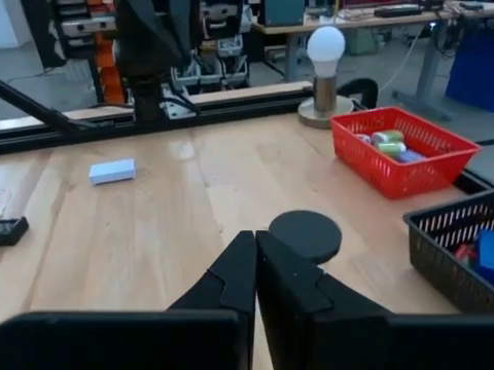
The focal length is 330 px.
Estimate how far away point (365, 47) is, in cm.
385.0
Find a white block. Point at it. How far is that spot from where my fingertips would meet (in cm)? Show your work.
Where the fingertips would meet: pixel (252, 243), depth ≈ 10.9 cm
White block: pixel (110, 171), depth ≈ 46.8 cm
Forward = object depth - fingertip depth = 46.8 - 10.9 = 35.9 cm
Right of the fingertips ≈ -16.5 cm
Down from the fingertips ≈ -4.1 cm
Total distance = sqrt(forward^2 + right^2 + down^2) = sqrt(35.9^2 + (-16.5)^2 + (-4.1)^2) = 39.7 cm
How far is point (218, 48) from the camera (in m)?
2.08
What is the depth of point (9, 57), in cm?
440.4
